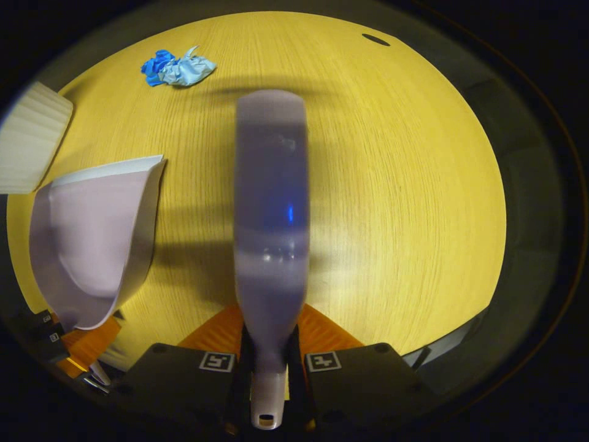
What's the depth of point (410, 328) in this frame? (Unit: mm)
approximately 155 millimetres
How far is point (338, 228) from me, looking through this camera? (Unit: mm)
approximately 135 millimetres
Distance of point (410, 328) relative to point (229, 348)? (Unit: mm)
approximately 189 millimetres
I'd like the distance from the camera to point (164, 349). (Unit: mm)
approximately 53 millimetres
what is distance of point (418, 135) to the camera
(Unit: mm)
approximately 138 millimetres
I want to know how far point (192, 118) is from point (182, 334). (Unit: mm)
approximately 213 millimetres
